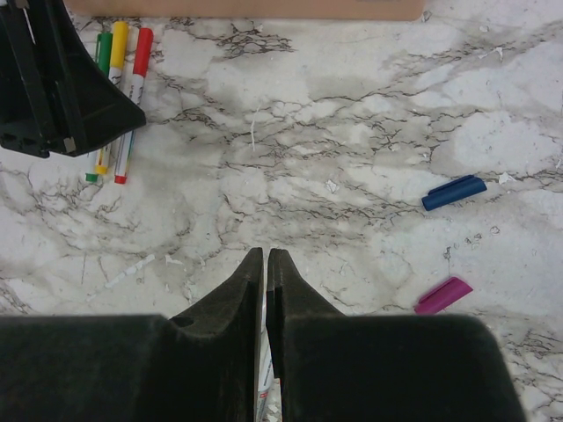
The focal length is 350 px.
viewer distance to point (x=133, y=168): 323mm
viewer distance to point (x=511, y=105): 242mm
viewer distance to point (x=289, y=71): 284mm
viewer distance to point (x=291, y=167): 283mm
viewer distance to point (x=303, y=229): 281mm
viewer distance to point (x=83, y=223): 338mm
